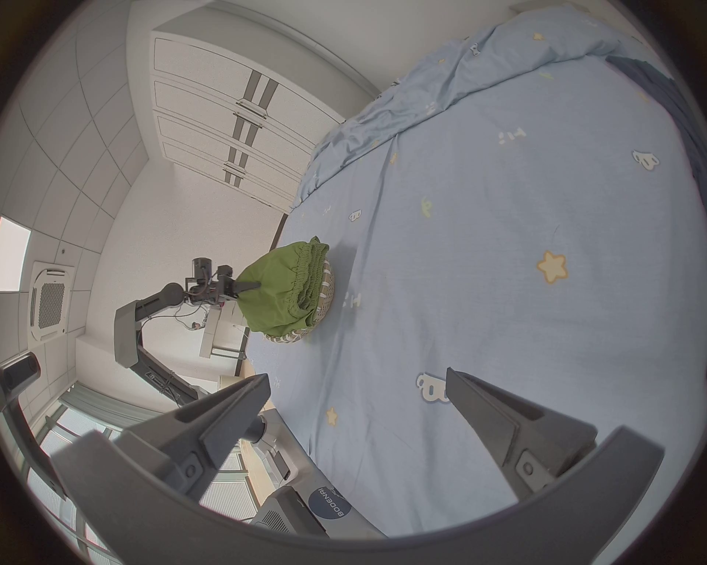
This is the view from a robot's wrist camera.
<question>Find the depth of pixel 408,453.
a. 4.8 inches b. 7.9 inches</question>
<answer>b.</answer>
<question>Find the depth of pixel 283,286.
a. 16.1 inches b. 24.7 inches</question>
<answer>a.</answer>
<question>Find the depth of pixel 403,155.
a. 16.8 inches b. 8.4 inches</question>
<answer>a.</answer>
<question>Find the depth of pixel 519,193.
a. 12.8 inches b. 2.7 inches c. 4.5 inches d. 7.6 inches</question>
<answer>d.</answer>
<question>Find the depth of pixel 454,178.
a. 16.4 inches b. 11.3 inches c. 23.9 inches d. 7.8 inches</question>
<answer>b.</answer>
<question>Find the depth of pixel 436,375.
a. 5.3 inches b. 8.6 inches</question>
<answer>b.</answer>
